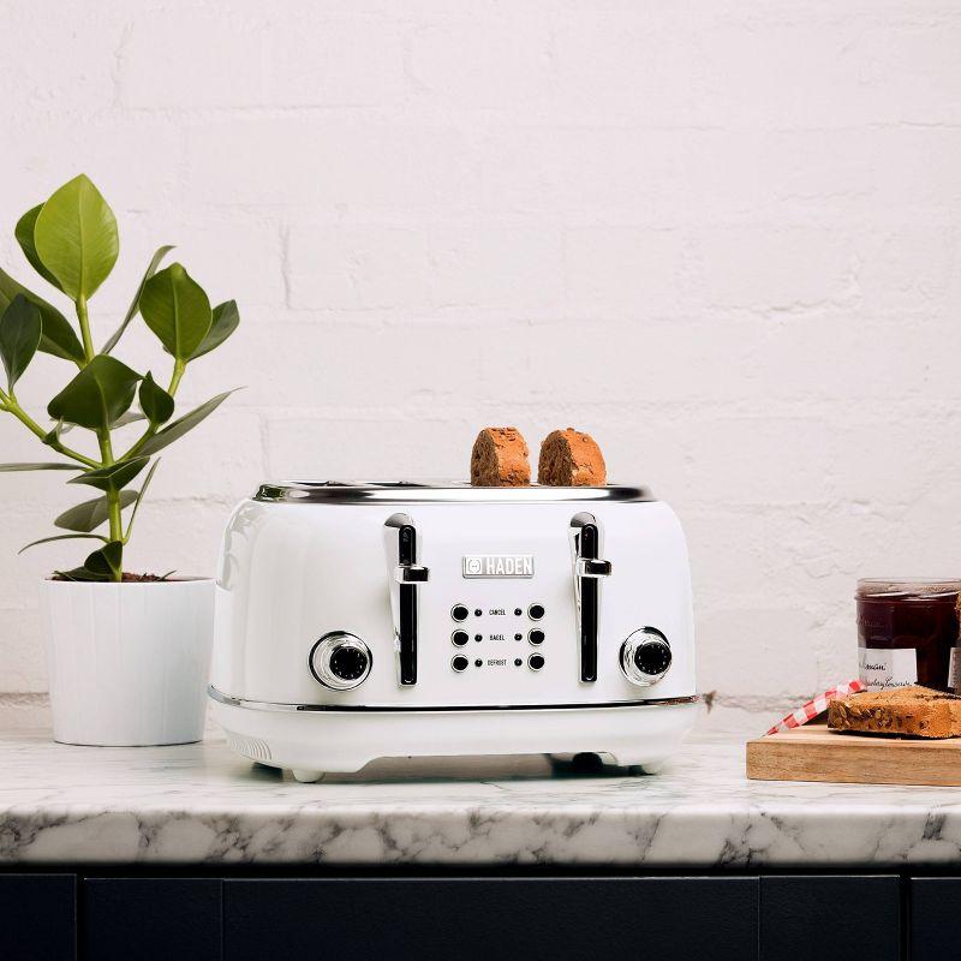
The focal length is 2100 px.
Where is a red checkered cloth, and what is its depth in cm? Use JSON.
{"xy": [816, 706], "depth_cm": 146.2}
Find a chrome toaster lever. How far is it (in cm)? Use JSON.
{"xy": [588, 589], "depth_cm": 136.9}
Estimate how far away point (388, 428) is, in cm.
174.4
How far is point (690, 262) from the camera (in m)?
1.76
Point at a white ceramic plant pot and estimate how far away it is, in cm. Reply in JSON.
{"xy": [129, 660], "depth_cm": 153.1}
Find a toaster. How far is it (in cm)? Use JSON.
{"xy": [451, 625], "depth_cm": 135.9}
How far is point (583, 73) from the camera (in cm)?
175.3
